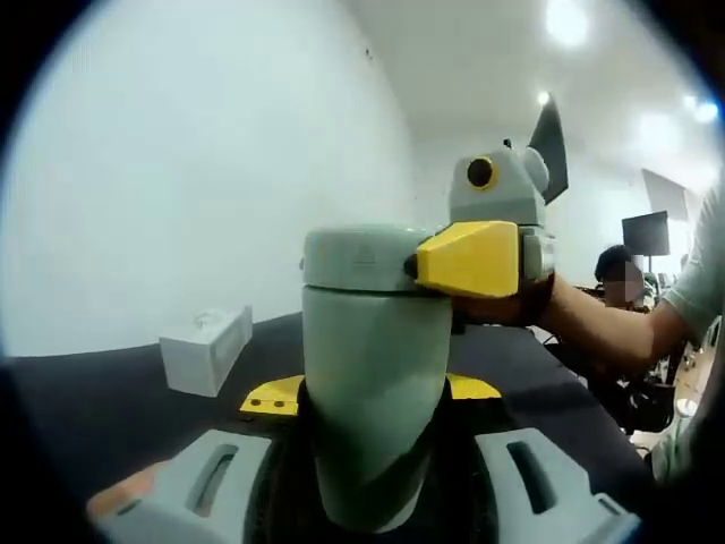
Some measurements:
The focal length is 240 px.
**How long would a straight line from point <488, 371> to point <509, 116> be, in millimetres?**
2442

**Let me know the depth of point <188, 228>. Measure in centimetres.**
37

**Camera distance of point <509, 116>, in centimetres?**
165

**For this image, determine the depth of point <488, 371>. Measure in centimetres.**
31

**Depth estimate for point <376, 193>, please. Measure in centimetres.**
134

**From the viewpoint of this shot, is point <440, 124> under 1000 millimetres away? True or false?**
False.

